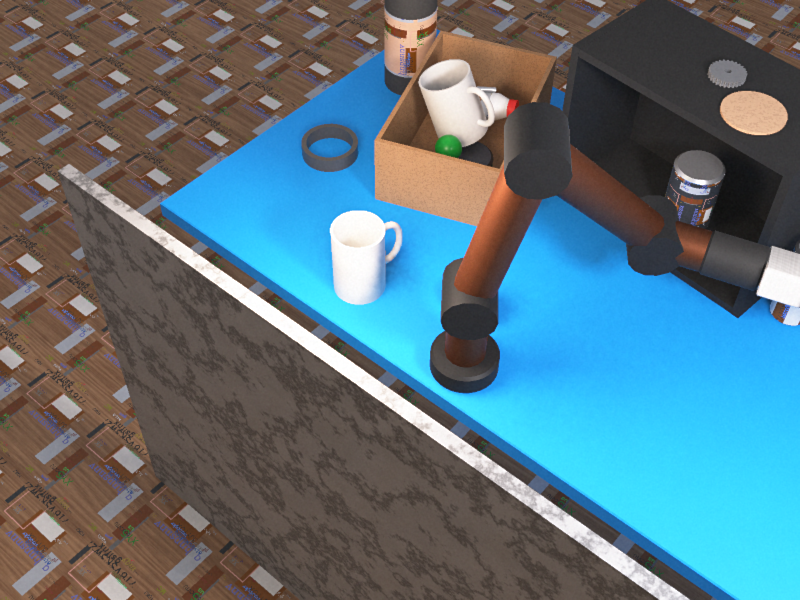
So how far is the gear at (727, 73) from the coaster at (753, 113)?
[a] 0.16 metres
[b] 0.04 metres
[c] 0.08 metres
[d] 0.31 metres
[c]

So how far is point (751, 296) from the mug at (361, 264)?
[a] 2.59 metres
[b] 0.55 metres
[c] 1.19 metres
[b]

So how far is point (523, 163) from point (447, 398)?
[a] 0.41 metres
[b] 0.29 metres
[a]

So how far is point (221, 236) from point (228, 326)?
[a] 0.13 metres
[b] 0.52 metres
[c] 0.26 metres
[c]

So how far is point (546, 72) from point (410, 182)?
[a] 0.17 metres
[b] 0.30 metres
[b]

Please report the distance between the lens and point (447, 398).
[a] 1.40 metres
[b] 0.51 metres
[c] 0.84 metres
[a]

Tell me the distance from the viewpoint to the coaster at (753, 113).
[a] 1.35 metres
[b] 0.55 metres
[c] 0.35 metres
[d] 0.86 metres
[a]

